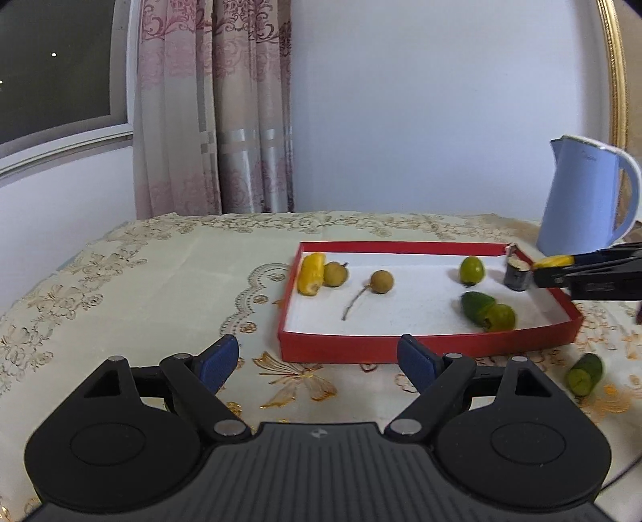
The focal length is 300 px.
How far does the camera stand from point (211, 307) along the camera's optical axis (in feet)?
1.056

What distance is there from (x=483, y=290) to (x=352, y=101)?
1023 millimetres

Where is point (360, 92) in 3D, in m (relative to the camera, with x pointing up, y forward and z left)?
(0.695, 1.053, -0.167)

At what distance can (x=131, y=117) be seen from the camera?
28.30 inches

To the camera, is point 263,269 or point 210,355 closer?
point 210,355

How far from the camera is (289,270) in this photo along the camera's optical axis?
1.302 feet

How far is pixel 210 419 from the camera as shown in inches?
2.45

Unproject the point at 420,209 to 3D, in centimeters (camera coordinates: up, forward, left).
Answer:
(23.4, 117.0, -41.8)

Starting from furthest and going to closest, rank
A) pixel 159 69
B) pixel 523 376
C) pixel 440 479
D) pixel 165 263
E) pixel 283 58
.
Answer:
pixel 283 58 > pixel 159 69 > pixel 165 263 > pixel 523 376 > pixel 440 479

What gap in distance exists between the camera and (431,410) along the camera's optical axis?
0.065m

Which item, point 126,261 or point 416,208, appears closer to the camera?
point 126,261

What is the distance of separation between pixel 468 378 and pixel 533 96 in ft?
3.775

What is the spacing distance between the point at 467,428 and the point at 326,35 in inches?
53.70

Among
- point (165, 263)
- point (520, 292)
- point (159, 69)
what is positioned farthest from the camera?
point (159, 69)

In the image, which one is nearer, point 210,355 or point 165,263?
point 210,355

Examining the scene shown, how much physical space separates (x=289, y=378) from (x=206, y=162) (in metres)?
0.753

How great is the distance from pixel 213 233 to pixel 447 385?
50.4 cm

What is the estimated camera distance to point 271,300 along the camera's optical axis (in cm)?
33.7

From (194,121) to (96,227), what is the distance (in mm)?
432

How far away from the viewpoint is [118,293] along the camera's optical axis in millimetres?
342

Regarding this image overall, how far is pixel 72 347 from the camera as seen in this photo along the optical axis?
9.42 inches

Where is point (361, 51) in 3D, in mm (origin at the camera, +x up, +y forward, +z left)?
(860, 969, -172)

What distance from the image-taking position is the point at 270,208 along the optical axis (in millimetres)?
1117
